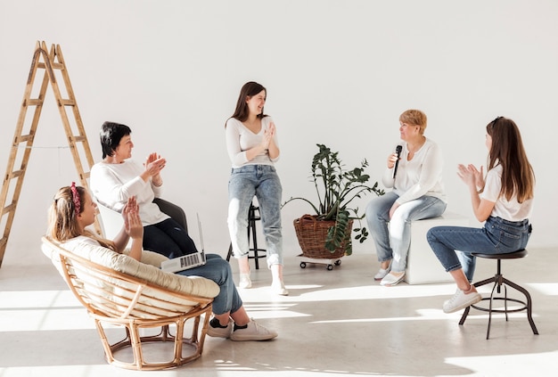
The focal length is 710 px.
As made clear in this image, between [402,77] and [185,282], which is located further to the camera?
[402,77]

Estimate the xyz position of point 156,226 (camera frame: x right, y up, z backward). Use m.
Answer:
(-0.84, -0.26, -4.89)

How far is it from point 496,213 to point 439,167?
4.62ft

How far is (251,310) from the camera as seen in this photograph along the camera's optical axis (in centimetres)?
505

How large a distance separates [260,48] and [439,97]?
187 cm

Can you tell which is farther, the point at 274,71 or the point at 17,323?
the point at 274,71

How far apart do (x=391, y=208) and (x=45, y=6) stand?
148 inches

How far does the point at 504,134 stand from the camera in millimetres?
4332

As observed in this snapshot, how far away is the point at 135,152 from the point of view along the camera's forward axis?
6.94 m

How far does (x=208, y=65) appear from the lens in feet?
22.7

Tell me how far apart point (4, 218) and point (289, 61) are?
318cm

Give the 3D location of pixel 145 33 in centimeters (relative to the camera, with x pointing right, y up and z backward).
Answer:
(-128, 149, -684)

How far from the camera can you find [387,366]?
383cm

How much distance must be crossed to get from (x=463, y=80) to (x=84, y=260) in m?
4.87

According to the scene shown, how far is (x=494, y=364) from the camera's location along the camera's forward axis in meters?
3.82

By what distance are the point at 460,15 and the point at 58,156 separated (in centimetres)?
421

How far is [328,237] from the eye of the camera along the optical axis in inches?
237

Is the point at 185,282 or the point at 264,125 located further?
the point at 264,125

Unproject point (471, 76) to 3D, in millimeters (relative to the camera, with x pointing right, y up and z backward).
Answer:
(1943, 1136, -7219)

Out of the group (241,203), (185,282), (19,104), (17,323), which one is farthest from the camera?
(19,104)

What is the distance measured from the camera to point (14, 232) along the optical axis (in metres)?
6.93

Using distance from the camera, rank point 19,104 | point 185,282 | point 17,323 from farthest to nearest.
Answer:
1. point 19,104
2. point 17,323
3. point 185,282

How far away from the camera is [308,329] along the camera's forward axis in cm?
455
